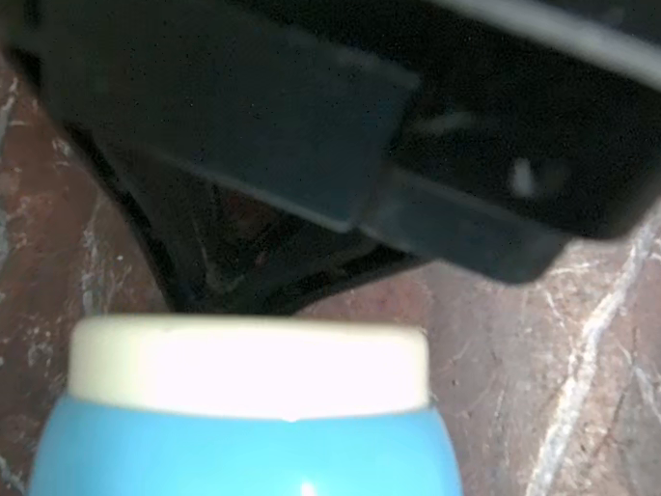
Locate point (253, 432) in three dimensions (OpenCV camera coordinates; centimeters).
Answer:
(-0.8, 1.8, 6.8)

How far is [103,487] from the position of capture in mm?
67

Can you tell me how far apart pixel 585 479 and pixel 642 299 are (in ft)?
0.130

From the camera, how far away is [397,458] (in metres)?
0.074

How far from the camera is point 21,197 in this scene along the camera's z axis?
0.149 m

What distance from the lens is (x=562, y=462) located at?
0.153 meters

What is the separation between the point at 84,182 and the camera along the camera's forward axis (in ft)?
0.495

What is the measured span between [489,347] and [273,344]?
94 millimetres

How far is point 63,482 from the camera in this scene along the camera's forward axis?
0.069 m

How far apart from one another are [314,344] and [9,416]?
0.107 metres

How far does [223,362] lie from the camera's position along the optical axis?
6.9 cm

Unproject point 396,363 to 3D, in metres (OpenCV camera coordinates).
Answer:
(0.007, 0.013, 0.078)

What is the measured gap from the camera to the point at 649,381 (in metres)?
0.156

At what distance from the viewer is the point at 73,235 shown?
0.149m

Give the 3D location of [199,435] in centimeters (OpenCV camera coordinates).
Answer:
(-1.4, 1.8, 6.7)

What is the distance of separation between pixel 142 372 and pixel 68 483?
0.047ft

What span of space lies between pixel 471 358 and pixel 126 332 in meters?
0.100
